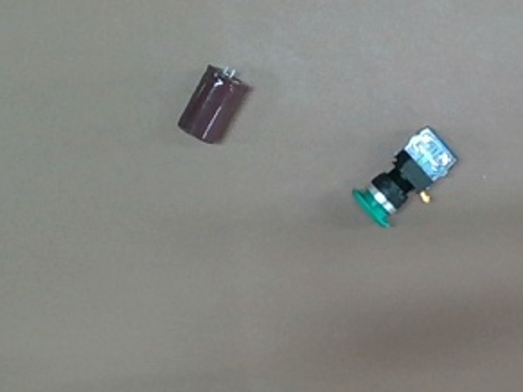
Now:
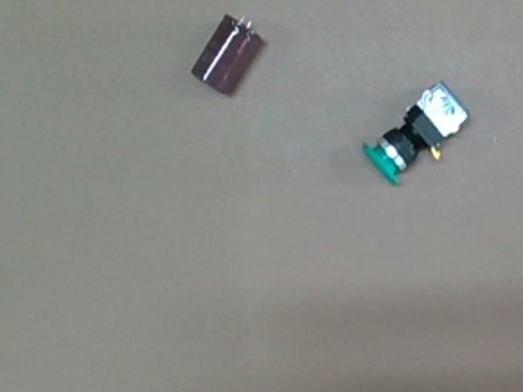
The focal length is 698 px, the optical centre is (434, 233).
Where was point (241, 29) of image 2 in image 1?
[224, 80]
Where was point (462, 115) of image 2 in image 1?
[450, 159]
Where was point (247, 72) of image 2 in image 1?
[234, 119]
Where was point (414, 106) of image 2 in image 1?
[402, 152]
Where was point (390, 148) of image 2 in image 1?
[379, 194]
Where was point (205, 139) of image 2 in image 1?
[196, 186]
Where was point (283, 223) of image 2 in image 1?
[277, 266]
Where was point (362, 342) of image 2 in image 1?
[359, 377]
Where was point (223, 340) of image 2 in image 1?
[225, 379]
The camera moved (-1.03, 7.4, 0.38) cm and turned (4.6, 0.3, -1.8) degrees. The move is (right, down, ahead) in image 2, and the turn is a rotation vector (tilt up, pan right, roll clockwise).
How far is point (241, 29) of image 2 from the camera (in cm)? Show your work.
Same point in image 1: (224, 80)
Lens distortion: small
Corrected for the turn = (224, 80) rotated by (-4.6, -0.3, 1.8) degrees = (227, 131)
Shift in y = 131 - 29 = 102 px
Pixels from centre = 131 - 233 = -102 px
Depth = (focal length * move down - pixels from centre * move ahead) / shift = (698 * 7.4 - (-102) * 0.38) / 102 = (5165.2 - (-38.76)) / 102 = 5203.96 / 102 = 51.0 cm
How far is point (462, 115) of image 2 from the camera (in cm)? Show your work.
Same point in image 1: (450, 159)
Lens distortion: small
Corrected for the turn = (450, 159) rotated by (-4.6, -0.3, 1.8) degrees = (448, 216)
Shift in y = 216 - 115 = 101 px
Pixels from centre = 216 - 233 = -17 px
Depth = (focal length * move down - pixels from centre * move ahead) / shift = (698 * 7.4 - (-17) * 0.38) / 101 = (5165.2 - (-6.46)) / 101 = 5171.66 / 101 = 51.2 cm
